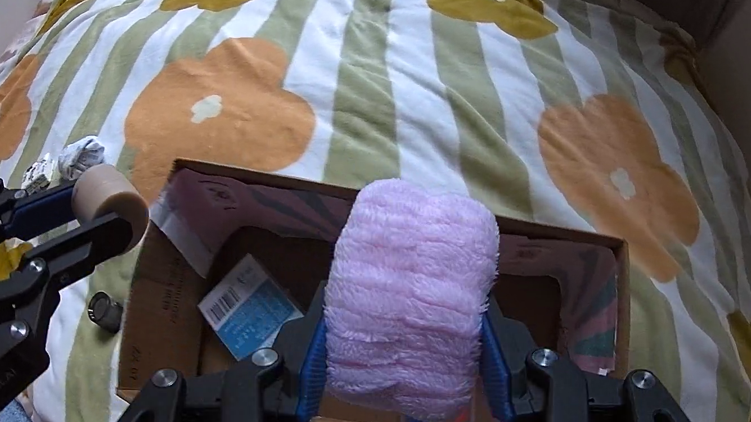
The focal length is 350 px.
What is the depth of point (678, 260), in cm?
33.8
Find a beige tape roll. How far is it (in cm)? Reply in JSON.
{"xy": [102, 190], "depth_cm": 10.1}
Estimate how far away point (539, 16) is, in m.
0.533
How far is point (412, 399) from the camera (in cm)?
9.3
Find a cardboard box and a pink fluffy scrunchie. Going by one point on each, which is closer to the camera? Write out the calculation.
Cardboard box: pixel (562, 281), depth ≈ 26.5 cm
Pink fluffy scrunchie: pixel (415, 263), depth ≈ 10.3 cm
Comparison: 10.3 < 26.5
Answer: pink fluffy scrunchie
